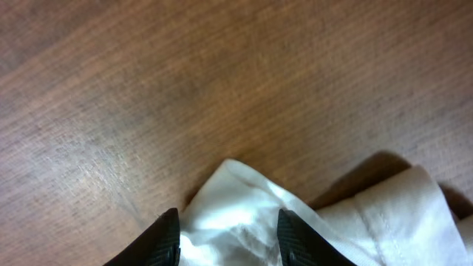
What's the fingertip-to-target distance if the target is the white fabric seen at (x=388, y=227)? 6.0 cm
